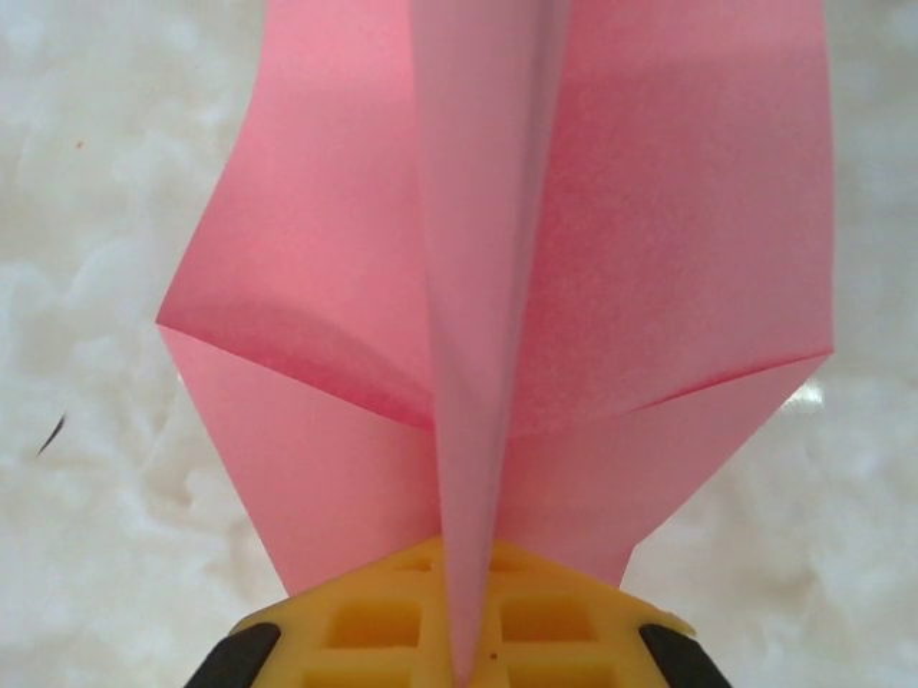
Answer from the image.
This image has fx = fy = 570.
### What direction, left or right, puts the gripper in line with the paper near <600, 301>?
right

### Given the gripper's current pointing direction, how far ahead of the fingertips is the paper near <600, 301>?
about 1.5 in

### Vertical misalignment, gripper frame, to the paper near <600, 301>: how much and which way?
1.2 in up

